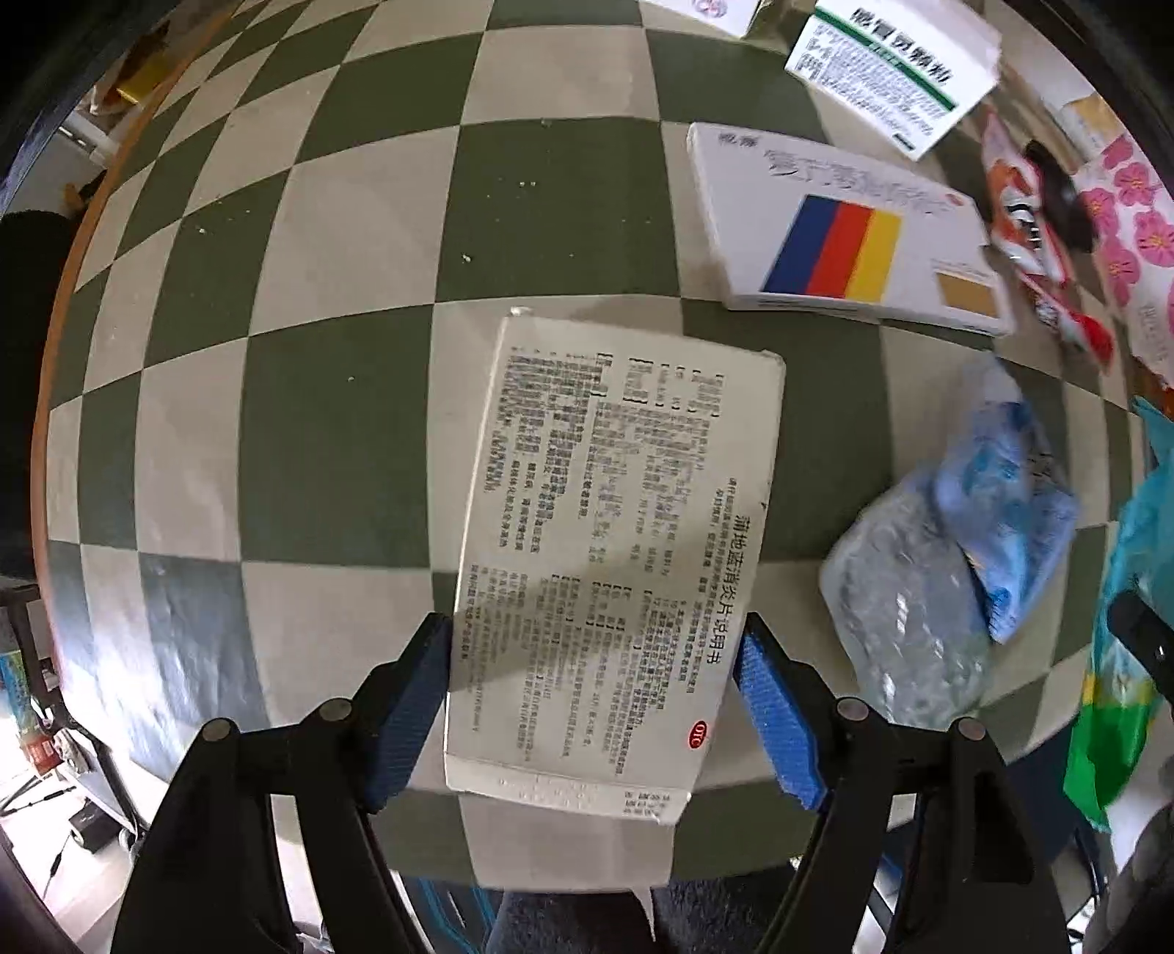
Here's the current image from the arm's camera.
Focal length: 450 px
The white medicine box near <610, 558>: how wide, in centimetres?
7.4 cm.

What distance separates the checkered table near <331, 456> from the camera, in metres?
0.147 m.

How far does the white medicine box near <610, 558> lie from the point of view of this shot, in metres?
0.107 m.

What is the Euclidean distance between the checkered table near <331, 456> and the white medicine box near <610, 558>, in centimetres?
11.3 cm.

